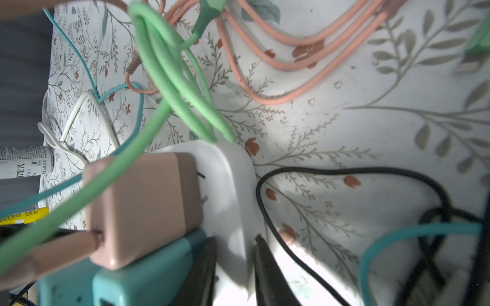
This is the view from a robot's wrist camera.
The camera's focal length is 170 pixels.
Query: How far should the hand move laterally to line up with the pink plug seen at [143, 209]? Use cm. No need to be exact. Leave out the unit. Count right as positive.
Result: -4
